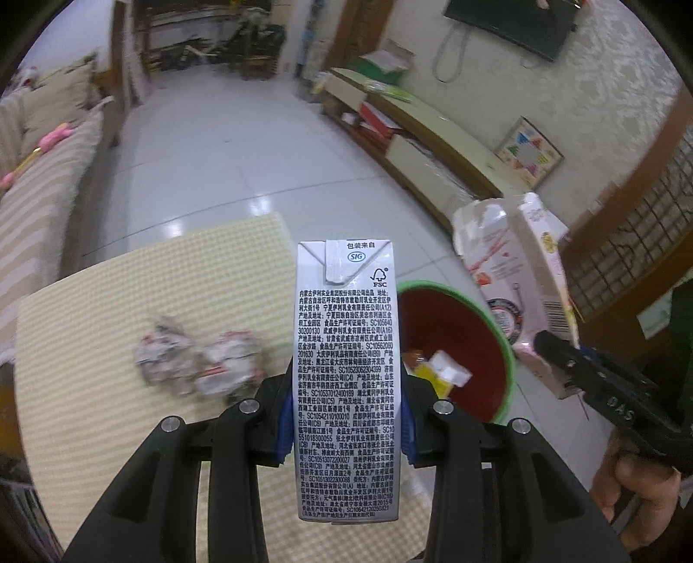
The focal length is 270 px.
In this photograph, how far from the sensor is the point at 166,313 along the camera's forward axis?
0.909 feet

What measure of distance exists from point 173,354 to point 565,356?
0.33 meters

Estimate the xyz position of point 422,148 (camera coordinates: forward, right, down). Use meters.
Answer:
(1.146, 0.372, -0.711)

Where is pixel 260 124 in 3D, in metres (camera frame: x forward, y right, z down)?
(1.433, -0.569, -1.103)

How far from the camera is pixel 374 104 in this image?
1.24 meters

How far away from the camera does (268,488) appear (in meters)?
0.21

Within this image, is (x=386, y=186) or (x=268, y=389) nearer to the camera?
(x=268, y=389)

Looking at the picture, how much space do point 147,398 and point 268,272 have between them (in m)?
0.23

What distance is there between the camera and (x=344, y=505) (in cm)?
7.3

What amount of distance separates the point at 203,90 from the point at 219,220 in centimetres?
201.2

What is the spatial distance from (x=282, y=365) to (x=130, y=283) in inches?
9.71

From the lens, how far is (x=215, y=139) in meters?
1.24

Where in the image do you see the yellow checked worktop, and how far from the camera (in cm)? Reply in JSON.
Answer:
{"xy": [130, 303], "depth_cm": 26.6}

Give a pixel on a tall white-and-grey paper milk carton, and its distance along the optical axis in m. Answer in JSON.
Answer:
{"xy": [344, 373], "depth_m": 0.087}

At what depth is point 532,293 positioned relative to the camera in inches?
6.06

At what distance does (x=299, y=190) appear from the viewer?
3.713ft

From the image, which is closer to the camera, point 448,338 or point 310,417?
point 310,417

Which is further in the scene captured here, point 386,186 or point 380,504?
point 386,186

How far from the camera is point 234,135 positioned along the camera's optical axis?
129.8cm
